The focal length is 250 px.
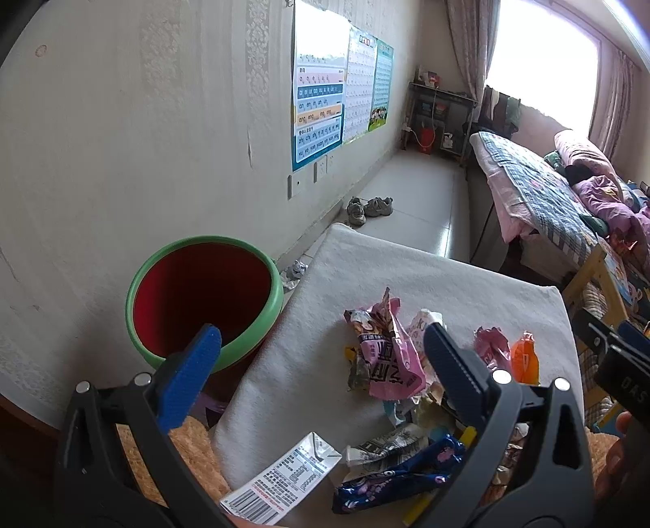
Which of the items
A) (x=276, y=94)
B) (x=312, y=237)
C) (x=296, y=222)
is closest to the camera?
(x=276, y=94)

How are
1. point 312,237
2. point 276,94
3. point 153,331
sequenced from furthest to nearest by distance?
point 312,237 > point 276,94 > point 153,331

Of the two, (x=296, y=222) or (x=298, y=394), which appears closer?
(x=298, y=394)

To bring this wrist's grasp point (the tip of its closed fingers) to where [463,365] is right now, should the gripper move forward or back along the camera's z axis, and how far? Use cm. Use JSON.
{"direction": "back", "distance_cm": 5.9}

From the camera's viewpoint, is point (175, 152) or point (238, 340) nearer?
point (238, 340)

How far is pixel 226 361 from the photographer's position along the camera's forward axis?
0.779 feet

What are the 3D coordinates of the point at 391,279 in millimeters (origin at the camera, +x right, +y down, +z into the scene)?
(107, 38, 381)

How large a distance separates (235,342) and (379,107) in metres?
1.559

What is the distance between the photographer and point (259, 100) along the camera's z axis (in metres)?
0.523

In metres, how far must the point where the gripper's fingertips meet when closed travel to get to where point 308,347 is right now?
0.179

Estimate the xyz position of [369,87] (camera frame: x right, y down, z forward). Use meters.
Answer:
(0.245, -0.887, 1.093)

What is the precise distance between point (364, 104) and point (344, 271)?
3.594 ft

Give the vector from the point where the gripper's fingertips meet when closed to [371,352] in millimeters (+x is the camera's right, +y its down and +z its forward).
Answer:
(47, 61, 100)

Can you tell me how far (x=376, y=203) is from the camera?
1.286 metres

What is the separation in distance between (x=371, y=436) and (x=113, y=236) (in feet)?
1.611

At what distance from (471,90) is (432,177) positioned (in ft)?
4.033

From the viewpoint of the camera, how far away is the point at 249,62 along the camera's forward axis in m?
0.430

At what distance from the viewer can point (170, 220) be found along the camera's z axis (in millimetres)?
441

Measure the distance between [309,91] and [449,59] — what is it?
231.6cm

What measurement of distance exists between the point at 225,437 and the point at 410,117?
8.913 feet

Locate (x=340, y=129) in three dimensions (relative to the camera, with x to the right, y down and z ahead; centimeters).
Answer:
(7.4, -54.7, 98.7)

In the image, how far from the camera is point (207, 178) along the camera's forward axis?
0.490m

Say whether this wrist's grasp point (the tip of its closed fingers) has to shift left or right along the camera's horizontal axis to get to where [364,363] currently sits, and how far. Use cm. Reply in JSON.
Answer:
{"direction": "right", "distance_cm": 4.1}

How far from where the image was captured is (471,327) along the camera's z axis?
0.316 metres

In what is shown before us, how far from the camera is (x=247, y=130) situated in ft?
1.760

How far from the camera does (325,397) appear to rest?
9.62 inches

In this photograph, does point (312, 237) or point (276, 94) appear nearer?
point (276, 94)
